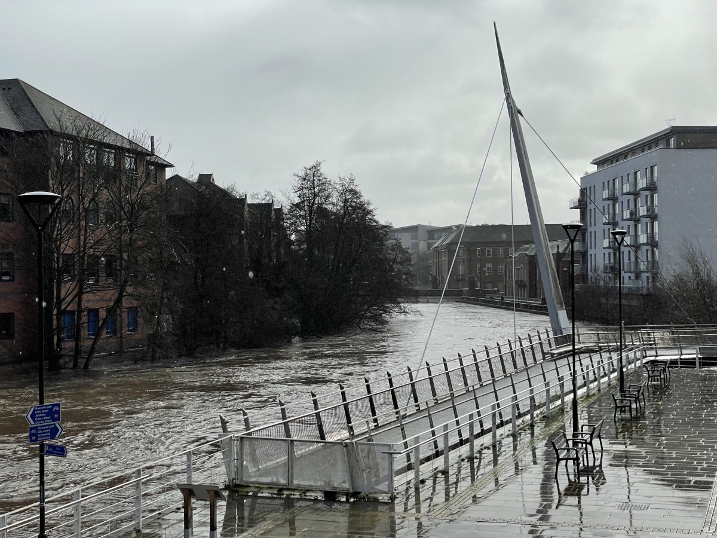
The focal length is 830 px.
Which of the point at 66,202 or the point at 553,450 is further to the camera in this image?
the point at 66,202

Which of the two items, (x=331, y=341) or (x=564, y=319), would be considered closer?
(x=564, y=319)

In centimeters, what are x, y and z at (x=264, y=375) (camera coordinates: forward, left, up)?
(3706, 423, -476)

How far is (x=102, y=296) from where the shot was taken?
46.2m

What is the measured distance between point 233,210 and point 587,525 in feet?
158

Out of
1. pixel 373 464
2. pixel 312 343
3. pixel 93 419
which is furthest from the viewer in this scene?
pixel 312 343

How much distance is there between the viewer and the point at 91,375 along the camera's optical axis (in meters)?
37.8

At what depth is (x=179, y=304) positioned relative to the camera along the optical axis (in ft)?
143

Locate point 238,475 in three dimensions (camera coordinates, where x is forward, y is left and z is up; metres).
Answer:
(12.09, 1.75, -3.02)

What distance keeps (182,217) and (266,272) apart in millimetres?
10983

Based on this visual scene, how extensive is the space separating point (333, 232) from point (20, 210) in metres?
26.8

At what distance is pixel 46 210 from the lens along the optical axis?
4028cm

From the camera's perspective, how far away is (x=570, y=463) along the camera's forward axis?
13.1 meters

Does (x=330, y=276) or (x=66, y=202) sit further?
(x=330, y=276)

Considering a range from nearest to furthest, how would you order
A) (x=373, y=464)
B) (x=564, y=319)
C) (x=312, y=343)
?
(x=373, y=464) → (x=564, y=319) → (x=312, y=343)

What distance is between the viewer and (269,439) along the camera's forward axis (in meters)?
11.9

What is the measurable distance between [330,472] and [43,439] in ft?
13.1

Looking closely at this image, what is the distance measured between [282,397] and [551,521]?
20.6 m

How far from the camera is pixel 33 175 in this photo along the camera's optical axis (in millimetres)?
39562

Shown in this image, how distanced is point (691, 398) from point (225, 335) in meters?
35.2

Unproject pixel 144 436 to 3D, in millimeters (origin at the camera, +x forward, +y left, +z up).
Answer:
(22453, 5829, -4561)

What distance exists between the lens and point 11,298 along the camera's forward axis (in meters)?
41.2

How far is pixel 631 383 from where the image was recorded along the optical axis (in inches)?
923
